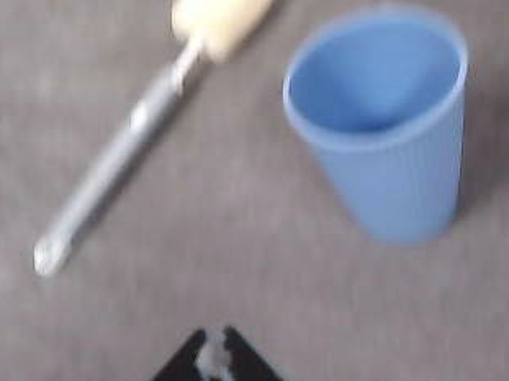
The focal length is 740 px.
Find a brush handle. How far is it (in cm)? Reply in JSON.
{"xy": [161, 97], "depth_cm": 50.9}
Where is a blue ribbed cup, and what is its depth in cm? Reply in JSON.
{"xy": [375, 80], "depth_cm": 38.1}
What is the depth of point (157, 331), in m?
0.424
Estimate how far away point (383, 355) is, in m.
0.371
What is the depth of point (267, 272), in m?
0.421
